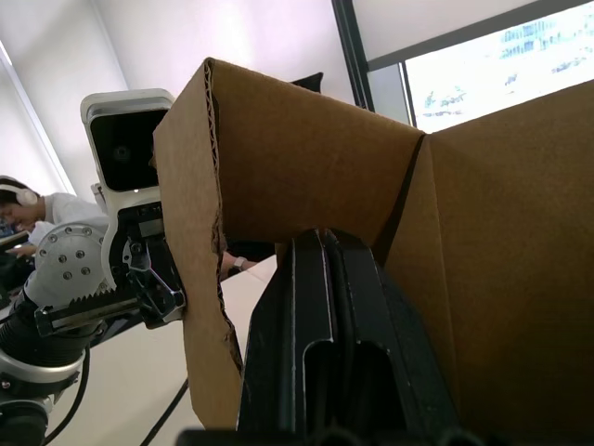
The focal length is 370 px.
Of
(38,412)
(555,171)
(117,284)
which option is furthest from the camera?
(38,412)

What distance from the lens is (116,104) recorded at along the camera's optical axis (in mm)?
166

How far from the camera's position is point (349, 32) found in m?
0.85

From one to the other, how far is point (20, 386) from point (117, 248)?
0.16 metres

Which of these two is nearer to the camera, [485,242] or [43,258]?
[485,242]

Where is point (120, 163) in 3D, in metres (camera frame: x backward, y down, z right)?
(-0.173, -0.027, -0.085)

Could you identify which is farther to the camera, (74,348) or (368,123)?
(74,348)

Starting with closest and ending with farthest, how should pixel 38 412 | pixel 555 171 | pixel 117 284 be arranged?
pixel 555 171, pixel 117 284, pixel 38 412

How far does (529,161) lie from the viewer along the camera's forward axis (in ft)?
0.30

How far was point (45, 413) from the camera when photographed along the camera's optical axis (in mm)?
262

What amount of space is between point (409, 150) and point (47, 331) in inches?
6.44

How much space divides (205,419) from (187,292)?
46 millimetres

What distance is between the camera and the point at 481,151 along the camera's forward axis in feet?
0.33

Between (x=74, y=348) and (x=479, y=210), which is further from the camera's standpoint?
(x=74, y=348)

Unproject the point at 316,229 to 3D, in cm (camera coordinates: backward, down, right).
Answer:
(-9.7, 0.2, 0.5)

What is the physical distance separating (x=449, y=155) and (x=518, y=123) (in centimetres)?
1.9

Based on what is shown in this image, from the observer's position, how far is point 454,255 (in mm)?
102

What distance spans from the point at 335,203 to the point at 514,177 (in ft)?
0.16

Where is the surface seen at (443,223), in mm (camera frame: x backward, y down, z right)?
(-106, 1, 42)

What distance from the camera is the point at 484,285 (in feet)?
0.31

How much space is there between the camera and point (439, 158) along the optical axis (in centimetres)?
10.6

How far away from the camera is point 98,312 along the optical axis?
160 millimetres

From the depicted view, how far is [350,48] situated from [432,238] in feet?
2.85
